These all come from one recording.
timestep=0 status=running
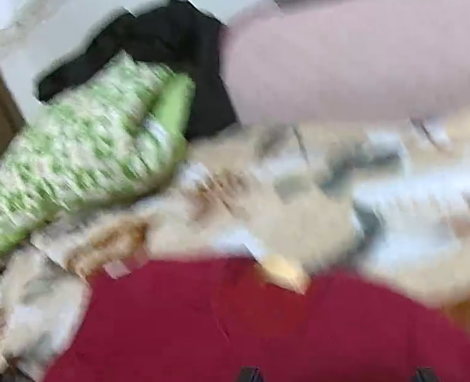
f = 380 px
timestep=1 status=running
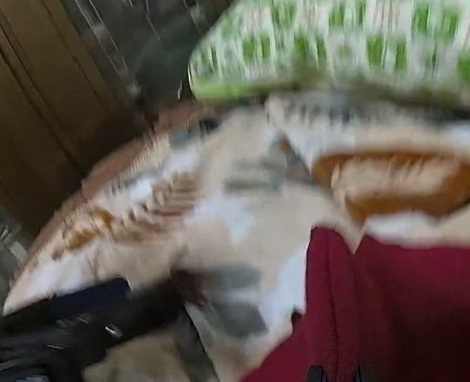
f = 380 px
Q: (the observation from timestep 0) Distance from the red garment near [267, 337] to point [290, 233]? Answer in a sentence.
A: As the crow flies, point [290, 233] to the red garment near [267, 337] is 5.3 in.
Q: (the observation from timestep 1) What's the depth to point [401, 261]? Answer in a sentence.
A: Along the camera's viewing axis, point [401, 261] is 7.1 in out.
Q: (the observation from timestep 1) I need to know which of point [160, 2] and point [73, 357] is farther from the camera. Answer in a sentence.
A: Checking point [160, 2] against point [73, 357], the farther from the camera turns out to be point [160, 2].
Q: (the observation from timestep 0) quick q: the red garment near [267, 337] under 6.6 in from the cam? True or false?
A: false
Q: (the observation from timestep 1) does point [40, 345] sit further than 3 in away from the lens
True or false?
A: true
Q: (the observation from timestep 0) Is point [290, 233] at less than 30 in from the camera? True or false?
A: true
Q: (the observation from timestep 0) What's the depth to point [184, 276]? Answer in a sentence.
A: The depth at point [184, 276] is 13.9 in.
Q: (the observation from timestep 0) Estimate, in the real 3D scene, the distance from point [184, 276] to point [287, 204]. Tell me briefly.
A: Straight-line distance, point [184, 276] to point [287, 204]: 5.0 in.
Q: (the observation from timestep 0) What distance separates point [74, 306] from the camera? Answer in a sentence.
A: From the lens, point [74, 306] is about 17.0 in away.
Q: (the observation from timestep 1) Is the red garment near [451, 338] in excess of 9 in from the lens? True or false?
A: false
